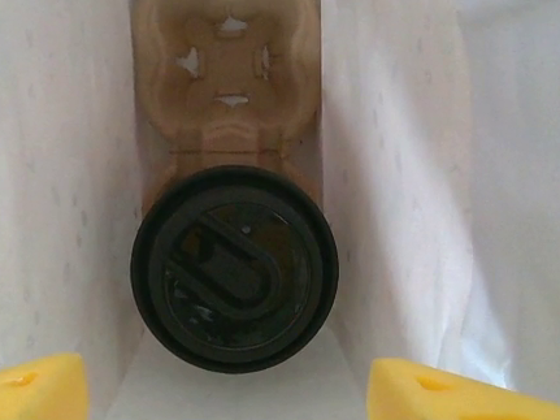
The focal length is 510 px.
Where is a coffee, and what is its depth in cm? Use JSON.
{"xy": [234, 268], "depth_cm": 20.6}
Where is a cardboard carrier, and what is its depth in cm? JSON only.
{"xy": [225, 63], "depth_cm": 33.2}
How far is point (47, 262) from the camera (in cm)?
17.1
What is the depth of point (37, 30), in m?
0.166
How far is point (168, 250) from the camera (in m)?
0.205
